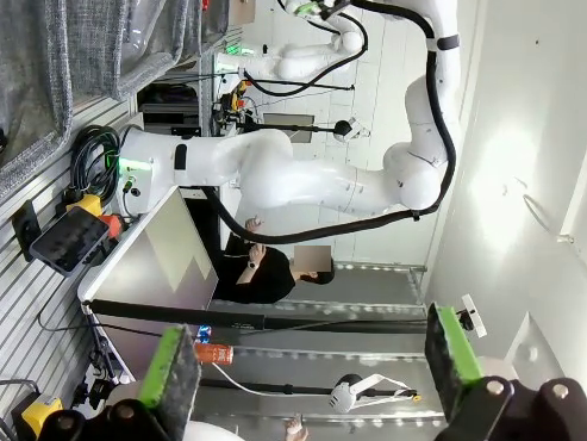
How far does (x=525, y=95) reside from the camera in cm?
262.1

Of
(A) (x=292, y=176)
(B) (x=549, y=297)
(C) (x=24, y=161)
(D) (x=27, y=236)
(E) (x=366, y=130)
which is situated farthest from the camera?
(E) (x=366, y=130)

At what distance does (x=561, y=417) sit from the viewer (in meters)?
0.08

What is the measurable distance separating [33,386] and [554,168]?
8.844 feet

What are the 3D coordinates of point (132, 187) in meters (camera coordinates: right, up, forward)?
(-0.368, 0.074, 0.933)

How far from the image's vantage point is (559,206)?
7.247 ft

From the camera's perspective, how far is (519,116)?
8.929ft

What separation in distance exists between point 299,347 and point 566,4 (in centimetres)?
339.8

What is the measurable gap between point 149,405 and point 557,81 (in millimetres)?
2823

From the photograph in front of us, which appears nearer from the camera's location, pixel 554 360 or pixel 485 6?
pixel 554 360

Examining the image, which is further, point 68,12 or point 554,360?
point 554,360

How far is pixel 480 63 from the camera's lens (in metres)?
3.40

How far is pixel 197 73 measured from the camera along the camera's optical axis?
79.47 inches

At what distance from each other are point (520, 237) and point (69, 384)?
2.82 meters

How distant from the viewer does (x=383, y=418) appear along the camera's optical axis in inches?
116.53

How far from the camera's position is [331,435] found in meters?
2.83

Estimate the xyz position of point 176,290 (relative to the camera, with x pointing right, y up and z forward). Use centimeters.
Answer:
(-31.7, -19.0, 112.7)

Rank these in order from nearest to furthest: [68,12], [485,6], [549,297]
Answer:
[68,12] → [549,297] → [485,6]

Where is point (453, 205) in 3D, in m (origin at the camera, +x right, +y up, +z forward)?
(1.586, 0.144, 4.061)

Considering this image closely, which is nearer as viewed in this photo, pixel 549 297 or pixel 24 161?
pixel 24 161

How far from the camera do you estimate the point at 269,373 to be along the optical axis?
3.43 metres

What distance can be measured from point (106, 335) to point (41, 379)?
0.17 m

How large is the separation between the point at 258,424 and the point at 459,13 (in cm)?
378.3
